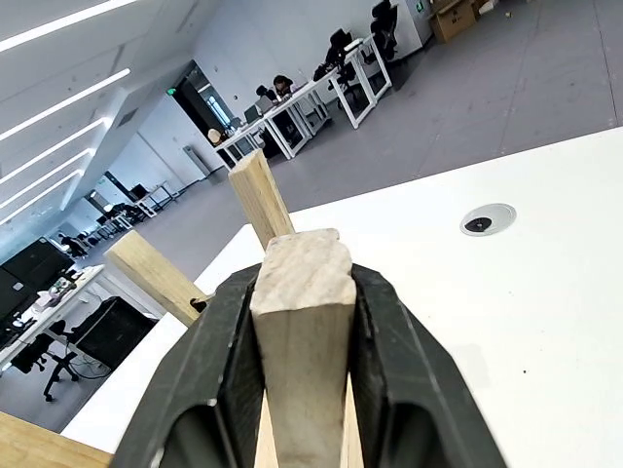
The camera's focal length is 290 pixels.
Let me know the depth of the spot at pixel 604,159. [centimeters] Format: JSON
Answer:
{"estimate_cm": 32.1}
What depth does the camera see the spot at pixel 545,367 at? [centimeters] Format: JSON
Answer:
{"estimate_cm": 22.1}
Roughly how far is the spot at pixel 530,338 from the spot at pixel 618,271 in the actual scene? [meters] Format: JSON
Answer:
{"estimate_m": 0.090}
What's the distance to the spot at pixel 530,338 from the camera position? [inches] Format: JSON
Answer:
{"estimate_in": 9.5}
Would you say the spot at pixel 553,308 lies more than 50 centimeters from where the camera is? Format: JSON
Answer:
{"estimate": false}
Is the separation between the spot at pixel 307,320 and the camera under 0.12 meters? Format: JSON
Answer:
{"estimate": true}
